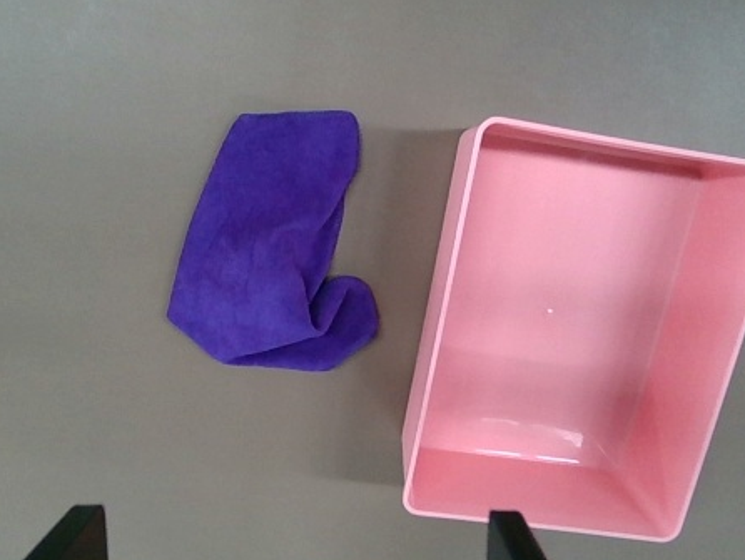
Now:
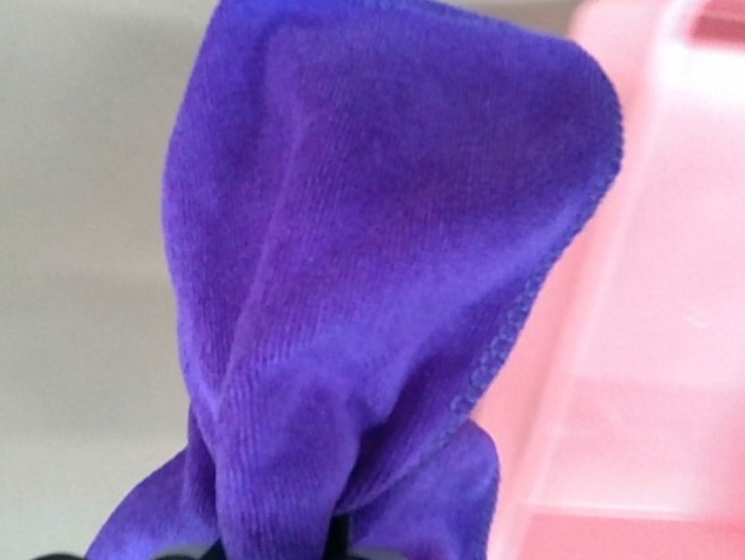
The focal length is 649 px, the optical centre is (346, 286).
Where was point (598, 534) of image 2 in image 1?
[500, 468]
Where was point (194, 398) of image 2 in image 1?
[269, 260]
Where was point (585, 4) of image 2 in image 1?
[463, 133]
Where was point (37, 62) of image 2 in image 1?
[175, 154]
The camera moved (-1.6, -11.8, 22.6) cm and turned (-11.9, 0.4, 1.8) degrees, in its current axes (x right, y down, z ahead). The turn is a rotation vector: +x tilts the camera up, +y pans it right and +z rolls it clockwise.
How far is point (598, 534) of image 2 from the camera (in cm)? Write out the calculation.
Match in image 1: (500, 468)
Lens distortion: small
With the camera's turn undone = (500, 468) rotated by (11.9, -0.4, -1.8) degrees = (493, 324)
Shift in y = 324 - 534 = -210 px
Pixels from centre = 324 - 286 = 38 px
Depth = (focal length * move down - pixels from centre * move ahead) / shift = (649 * (-11.8) - 38 * 22.6) / (-210) = (-7658.2 - 858.8) / (-210) = -8517 / (-210) = 40.6 cm
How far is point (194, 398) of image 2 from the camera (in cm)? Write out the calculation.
Match in image 1: (269, 260)
Lens distortion: small
With the camera's turn undone = (269, 260) rotated by (11.9, -0.4, -1.8) degrees = (259, 124)
Shift in y = 124 - 398 = -274 px
Pixels from centre = 124 - 286 = -162 px
Depth = (focal length * move down - pixels from centre * move ahead) / shift = (649 * (-11.8) - (-162) * 22.6) / (-274) = (-7658.2 - (-3661.2)) / (-274) = -3997 / (-274) = 14.6 cm
